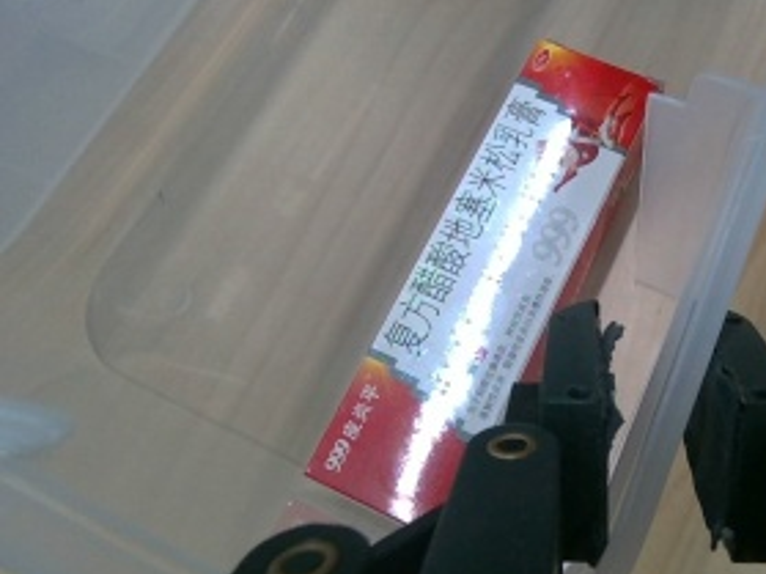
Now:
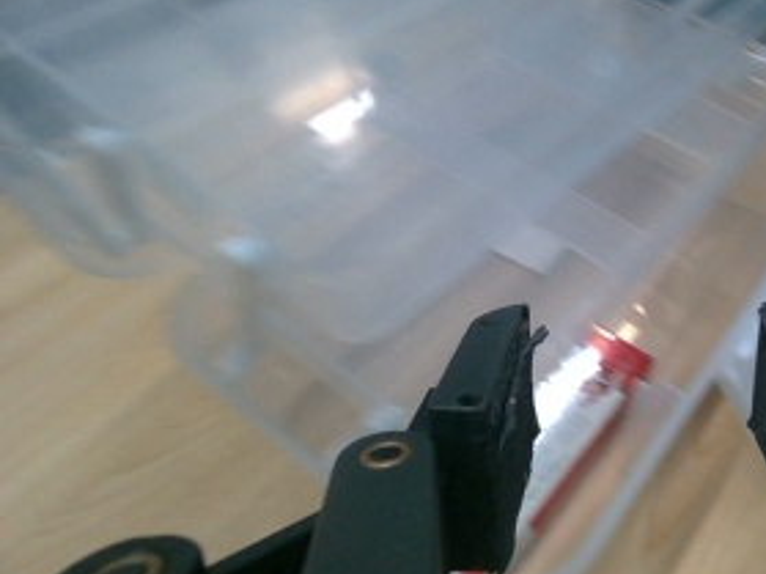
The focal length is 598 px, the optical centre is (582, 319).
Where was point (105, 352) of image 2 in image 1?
out of view
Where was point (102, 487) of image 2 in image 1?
out of view
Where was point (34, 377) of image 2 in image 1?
out of view
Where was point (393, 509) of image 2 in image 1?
on the gripper
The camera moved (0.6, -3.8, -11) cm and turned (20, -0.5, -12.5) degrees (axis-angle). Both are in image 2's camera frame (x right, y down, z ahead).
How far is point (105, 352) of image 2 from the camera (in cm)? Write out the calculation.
Same point in image 1: out of view, so can't triangulate
Estimated depth ≈ 32.7 cm
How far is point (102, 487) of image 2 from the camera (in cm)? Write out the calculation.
Same point in image 1: out of view, so can't triangulate
Estimated depth ≈ 28.5 cm
